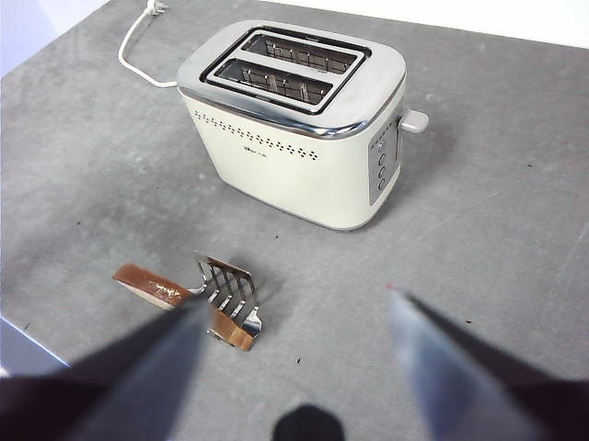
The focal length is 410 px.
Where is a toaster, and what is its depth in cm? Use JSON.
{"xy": [294, 165], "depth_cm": 44.0}
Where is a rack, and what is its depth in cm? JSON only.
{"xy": [231, 289], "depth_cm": 48.6}
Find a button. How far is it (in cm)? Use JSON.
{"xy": [414, 120], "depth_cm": 43.6}
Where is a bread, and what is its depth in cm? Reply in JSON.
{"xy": [152, 286], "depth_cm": 36.2}
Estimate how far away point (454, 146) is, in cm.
58.3
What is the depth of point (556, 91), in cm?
61.5
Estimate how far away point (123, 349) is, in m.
0.089
